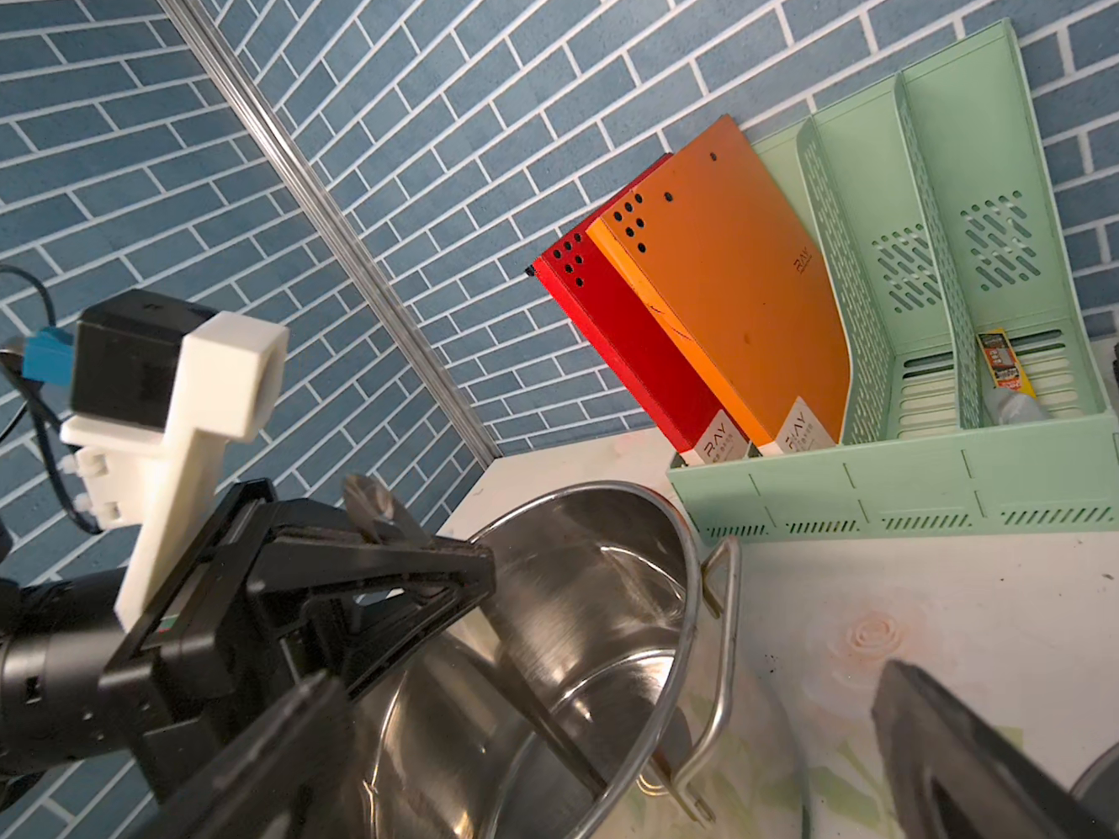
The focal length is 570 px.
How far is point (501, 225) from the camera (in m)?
0.809
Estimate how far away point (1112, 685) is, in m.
0.316
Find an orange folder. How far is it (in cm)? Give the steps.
Pixel: (702, 236)
Edge pixels: (655, 170), (843, 414)
Size in pixels = √((843 − 655)² + (414 − 170)²) = 308 px
True size ≈ 26.7 cm
Depth = focal length × true size ÷ size in pixels = 570 × 26.7 ÷ 308 = 49.4 cm
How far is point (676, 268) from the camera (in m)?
0.446
